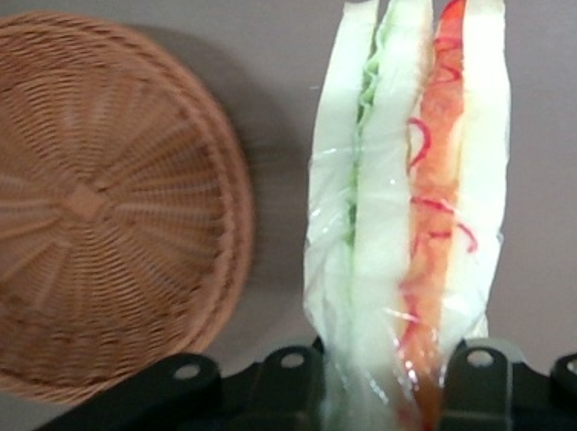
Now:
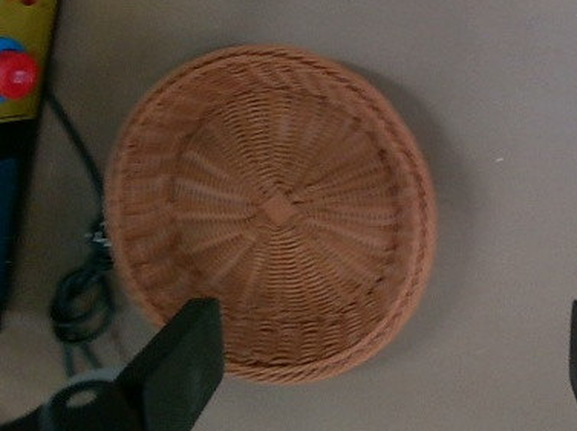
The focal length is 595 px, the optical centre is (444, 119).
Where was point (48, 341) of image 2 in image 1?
out of view
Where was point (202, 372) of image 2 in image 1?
on the gripper
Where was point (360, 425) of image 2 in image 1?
hidden
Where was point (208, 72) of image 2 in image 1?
out of view
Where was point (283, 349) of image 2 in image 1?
[126, 357]
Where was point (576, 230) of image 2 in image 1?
hidden
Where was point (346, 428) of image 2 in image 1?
out of view
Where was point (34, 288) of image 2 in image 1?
out of view
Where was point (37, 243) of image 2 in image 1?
out of view
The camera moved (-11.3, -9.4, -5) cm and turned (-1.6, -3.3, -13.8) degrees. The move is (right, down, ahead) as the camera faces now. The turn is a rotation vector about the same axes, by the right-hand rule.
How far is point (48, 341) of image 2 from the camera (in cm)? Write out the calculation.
Same point in image 1: out of view, so can't triangulate
Depth ≈ 60.1 cm
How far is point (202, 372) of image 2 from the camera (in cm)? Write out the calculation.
Same point in image 1: it moves with the camera, so can't triangulate
Depth ≈ 13.7 cm
